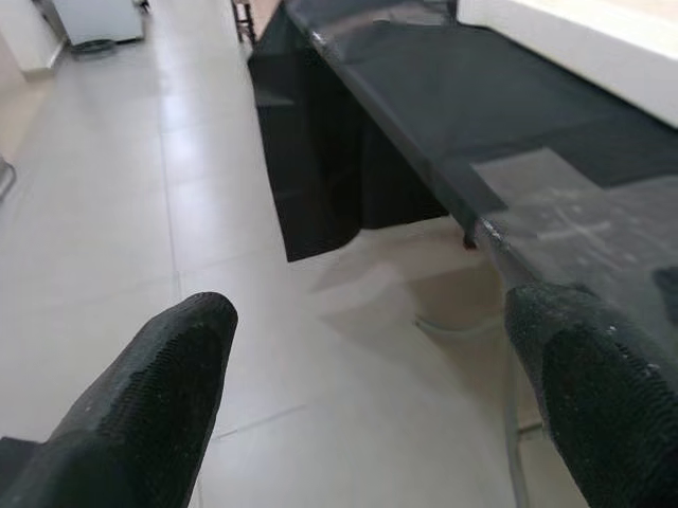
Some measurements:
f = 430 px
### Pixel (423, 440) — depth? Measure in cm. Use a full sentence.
Pixel (423, 440) appears at a camera distance of 84.1 cm.

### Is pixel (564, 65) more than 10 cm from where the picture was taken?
Yep.

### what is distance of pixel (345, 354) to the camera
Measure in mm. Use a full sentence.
Pixel (345, 354) is at a depth of 999 mm.

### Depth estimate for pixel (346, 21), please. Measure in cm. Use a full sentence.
Along the camera's viewing axis, pixel (346, 21) is 50.1 cm out.

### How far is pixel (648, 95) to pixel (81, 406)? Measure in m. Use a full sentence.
The distance of pixel (648, 95) from pixel (81, 406) is about 0.365 m.

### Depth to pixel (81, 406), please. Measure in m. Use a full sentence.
Measured from the camera, pixel (81, 406) is 0.065 m away.

